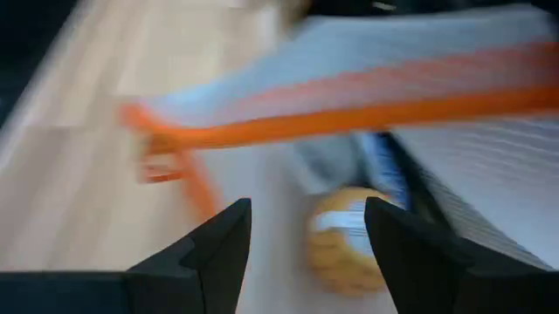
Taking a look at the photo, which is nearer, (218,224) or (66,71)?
(218,224)

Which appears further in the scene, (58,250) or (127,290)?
(58,250)

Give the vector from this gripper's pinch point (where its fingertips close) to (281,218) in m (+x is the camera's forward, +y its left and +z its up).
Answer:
(0.087, 0.011, -0.023)

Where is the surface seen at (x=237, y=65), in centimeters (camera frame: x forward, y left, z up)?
(27.8, 4.4, 9.2)

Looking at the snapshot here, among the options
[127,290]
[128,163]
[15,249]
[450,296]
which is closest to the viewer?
[127,290]

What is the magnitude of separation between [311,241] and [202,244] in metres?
0.130

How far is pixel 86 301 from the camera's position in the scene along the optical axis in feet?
0.114

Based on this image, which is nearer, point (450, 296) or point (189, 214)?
point (450, 296)

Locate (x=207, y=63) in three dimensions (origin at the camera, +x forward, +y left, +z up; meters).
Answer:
(0.273, 0.072, 0.093)

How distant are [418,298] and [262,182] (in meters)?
0.148

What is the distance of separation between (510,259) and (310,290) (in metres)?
0.130

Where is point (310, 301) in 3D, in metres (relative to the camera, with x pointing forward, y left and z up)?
(0.170, -0.017, -0.086)

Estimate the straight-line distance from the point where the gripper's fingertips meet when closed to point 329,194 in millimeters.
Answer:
107

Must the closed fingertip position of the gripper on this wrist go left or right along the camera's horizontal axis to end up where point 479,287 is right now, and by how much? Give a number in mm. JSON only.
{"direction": "right", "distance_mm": 27}

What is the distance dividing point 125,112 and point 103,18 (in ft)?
0.440

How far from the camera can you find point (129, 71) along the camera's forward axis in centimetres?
25.0

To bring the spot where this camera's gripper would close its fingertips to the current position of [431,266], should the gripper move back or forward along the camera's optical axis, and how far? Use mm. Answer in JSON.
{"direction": "back", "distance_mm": 43}

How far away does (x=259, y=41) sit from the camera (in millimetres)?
306

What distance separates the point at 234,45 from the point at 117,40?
0.367 feet

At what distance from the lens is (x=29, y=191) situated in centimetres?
17.7

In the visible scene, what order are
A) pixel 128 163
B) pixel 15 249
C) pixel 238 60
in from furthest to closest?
pixel 238 60 → pixel 128 163 → pixel 15 249

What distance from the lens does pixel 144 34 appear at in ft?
0.923

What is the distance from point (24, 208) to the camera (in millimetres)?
171

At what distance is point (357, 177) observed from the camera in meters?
0.228

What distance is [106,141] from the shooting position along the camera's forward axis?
0.677 ft

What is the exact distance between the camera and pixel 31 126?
7.99 inches
